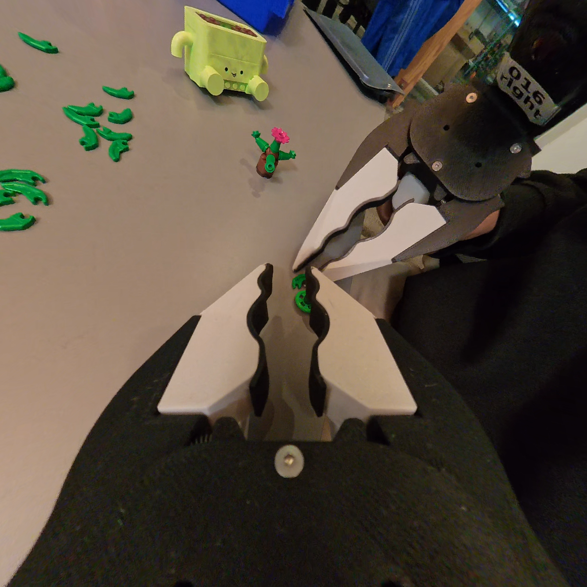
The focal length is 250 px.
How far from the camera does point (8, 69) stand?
0.153 meters

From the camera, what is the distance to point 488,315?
0.632ft

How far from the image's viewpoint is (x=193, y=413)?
6.3 cm

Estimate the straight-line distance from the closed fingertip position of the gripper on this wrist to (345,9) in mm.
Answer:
2358

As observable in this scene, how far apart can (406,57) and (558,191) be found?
2006 millimetres

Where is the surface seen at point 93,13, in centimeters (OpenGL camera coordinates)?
(-16.4, 23.0, -20.2)

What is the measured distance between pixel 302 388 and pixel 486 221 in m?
0.197

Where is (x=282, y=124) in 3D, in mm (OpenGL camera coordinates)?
(-12, 180, -263)

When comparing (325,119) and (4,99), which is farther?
(325,119)

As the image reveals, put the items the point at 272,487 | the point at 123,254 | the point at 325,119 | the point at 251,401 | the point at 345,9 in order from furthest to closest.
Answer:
the point at 345,9, the point at 325,119, the point at 123,254, the point at 251,401, the point at 272,487

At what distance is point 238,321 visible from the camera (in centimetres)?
9.3

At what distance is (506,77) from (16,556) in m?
0.295

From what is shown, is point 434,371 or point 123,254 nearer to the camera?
point 434,371

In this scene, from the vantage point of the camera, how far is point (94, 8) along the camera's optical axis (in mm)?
204

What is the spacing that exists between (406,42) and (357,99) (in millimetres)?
1661

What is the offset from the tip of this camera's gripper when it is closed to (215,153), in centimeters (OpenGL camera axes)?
(-6.4, 10.2, -5.2)

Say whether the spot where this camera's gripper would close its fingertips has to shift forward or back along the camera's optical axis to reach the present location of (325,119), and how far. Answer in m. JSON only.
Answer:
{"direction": "forward", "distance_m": 0.158}

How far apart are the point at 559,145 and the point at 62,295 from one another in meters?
3.285

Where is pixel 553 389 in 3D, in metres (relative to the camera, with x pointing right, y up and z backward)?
(0.153, -0.056, -0.145)

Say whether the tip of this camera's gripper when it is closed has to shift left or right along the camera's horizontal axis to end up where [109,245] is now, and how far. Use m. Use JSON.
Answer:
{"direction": "left", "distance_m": 0.105}

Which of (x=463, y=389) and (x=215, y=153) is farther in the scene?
(x=215, y=153)

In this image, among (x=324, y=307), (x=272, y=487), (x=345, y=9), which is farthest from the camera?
(x=345, y=9)

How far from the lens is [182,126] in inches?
7.85

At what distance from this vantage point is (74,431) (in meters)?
0.106

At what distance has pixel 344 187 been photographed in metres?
0.169

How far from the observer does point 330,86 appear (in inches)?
13.85

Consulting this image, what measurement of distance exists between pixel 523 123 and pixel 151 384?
0.222m
